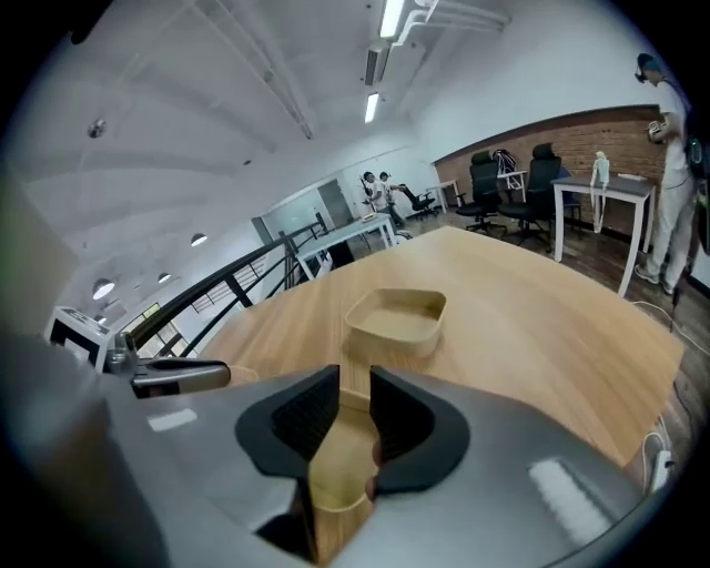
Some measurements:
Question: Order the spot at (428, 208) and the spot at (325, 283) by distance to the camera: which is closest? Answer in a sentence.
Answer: Pretty sure it's the spot at (325, 283).

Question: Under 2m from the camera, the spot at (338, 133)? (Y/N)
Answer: N.

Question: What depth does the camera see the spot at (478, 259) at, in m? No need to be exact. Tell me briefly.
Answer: 0.3m, roughly.

